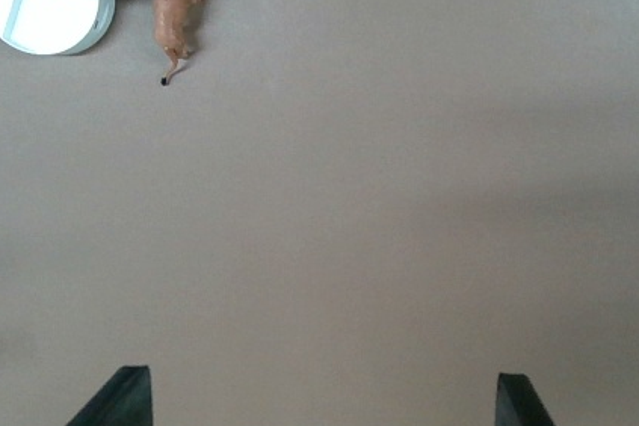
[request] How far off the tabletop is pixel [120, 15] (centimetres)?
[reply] It's 0.0 cm up.
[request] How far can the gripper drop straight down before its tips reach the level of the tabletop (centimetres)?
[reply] The tips are 44.8 cm up.
